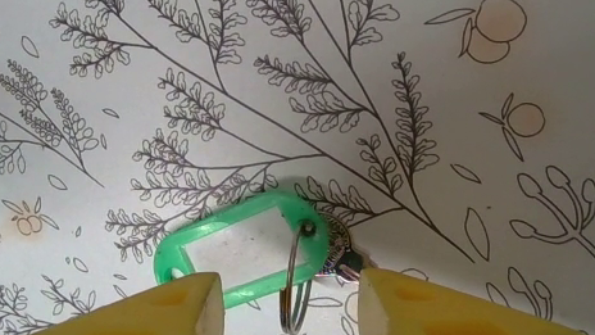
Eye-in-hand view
Query: distance gripper fingertips→the green key tag at (257, 247)?
Result: roughly 2.8 centimeters
